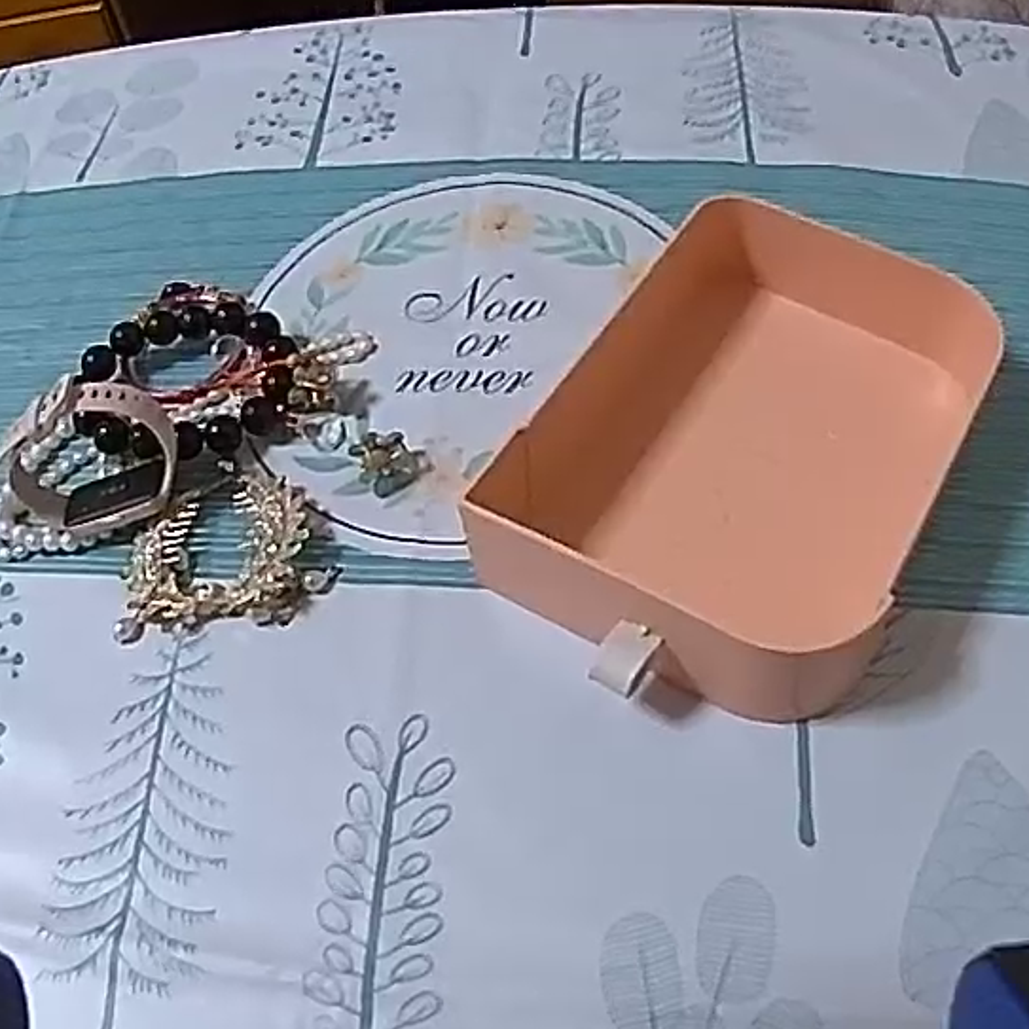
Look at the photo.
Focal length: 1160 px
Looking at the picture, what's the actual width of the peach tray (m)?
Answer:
0.14 m
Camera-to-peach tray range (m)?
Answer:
0.41 m
